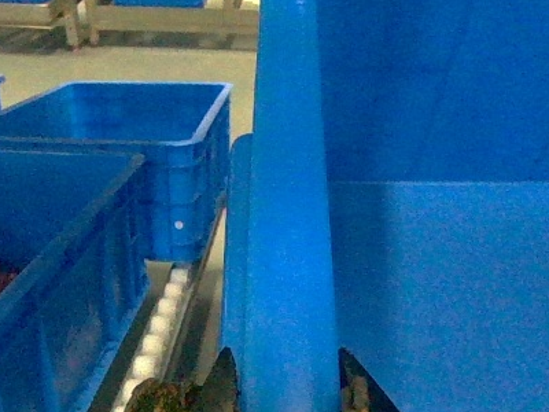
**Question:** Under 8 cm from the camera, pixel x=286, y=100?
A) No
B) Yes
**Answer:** A

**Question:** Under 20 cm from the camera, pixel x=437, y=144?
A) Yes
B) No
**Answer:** B

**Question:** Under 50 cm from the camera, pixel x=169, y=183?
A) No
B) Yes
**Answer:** A

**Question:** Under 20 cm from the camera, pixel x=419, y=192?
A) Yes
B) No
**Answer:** B

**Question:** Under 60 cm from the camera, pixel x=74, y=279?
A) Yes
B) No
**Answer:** A

